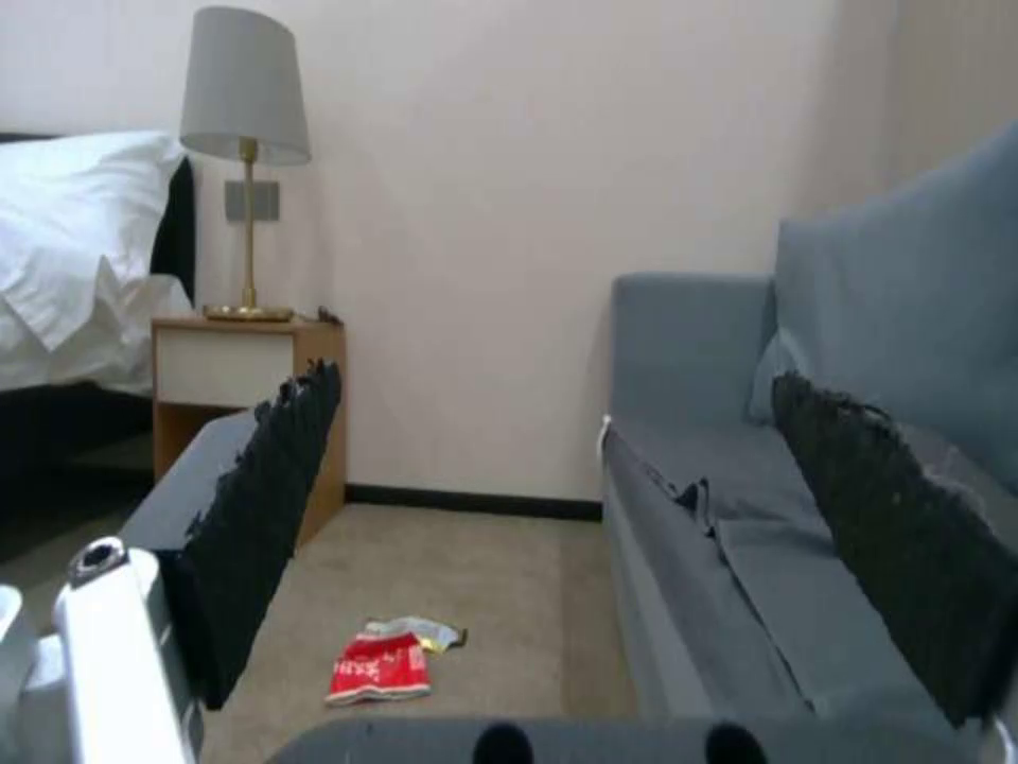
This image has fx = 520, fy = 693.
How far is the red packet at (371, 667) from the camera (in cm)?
88.2
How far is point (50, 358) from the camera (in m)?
1.067
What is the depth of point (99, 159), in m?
1.449
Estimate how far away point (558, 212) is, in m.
1.587
